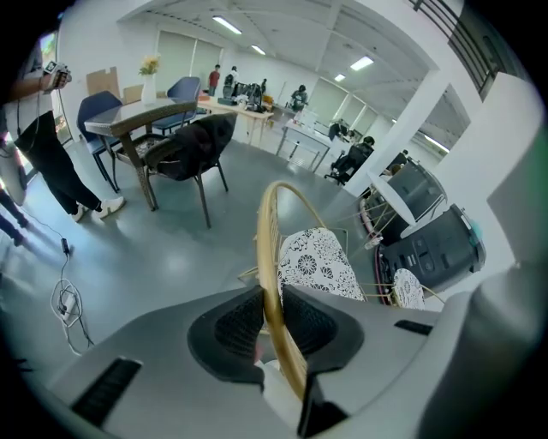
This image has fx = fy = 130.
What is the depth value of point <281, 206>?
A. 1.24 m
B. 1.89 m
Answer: A
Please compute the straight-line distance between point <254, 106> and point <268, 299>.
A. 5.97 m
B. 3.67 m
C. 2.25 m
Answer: C
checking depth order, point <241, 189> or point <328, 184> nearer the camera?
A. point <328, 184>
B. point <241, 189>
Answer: B
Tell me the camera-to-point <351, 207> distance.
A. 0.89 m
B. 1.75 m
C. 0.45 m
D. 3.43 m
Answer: B
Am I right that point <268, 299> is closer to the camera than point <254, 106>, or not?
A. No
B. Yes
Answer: B
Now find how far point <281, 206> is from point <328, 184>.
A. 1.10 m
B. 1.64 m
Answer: A
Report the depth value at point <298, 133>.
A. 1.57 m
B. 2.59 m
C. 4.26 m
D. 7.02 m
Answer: A
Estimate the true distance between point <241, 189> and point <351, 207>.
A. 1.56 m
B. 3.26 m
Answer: A
